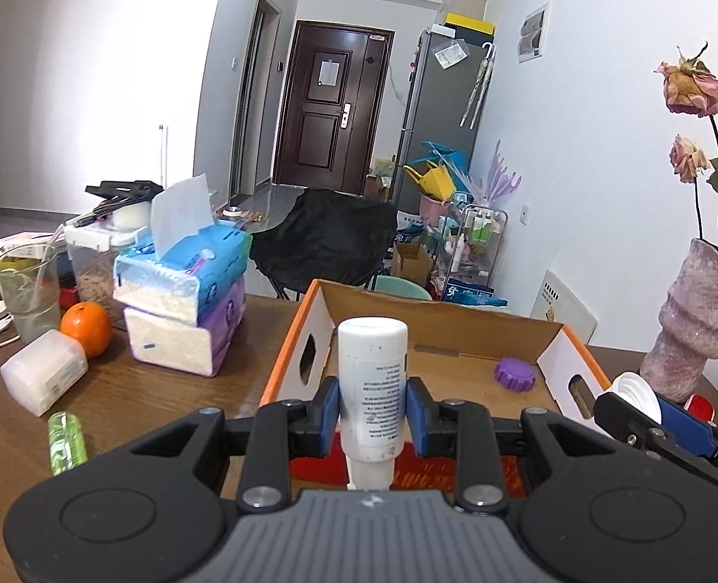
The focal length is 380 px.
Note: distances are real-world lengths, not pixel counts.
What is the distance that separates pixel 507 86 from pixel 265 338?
2.35 meters

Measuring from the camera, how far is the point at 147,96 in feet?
6.85

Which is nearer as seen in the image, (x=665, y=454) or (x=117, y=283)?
(x=665, y=454)

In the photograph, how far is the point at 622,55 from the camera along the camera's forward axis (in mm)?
883

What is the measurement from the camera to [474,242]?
1.81 meters

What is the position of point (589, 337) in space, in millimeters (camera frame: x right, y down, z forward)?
(731, 147, 1036)

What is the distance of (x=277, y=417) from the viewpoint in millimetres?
93

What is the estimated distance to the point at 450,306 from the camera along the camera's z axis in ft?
1.45

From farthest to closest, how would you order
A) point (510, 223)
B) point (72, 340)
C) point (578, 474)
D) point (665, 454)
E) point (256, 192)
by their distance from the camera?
point (256, 192)
point (510, 223)
point (72, 340)
point (665, 454)
point (578, 474)

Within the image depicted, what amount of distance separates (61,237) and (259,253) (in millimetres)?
1136

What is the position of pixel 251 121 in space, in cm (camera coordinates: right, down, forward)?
(-110.9, -173.8, 348.8)

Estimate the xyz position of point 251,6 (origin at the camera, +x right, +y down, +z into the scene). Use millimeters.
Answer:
(-930, -2386, 2419)

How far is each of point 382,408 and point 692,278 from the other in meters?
0.53

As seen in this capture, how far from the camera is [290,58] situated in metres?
3.84

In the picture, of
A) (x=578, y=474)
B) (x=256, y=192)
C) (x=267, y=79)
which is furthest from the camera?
(x=256, y=192)

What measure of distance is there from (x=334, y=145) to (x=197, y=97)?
235.4 centimetres

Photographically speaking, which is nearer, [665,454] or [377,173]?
[665,454]

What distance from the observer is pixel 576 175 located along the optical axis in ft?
4.04

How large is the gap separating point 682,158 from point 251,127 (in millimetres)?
3824

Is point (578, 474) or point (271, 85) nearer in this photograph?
point (578, 474)

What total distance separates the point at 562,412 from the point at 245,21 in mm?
3328

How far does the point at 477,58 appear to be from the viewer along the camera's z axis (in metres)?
2.35

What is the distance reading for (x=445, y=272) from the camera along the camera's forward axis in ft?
6.66
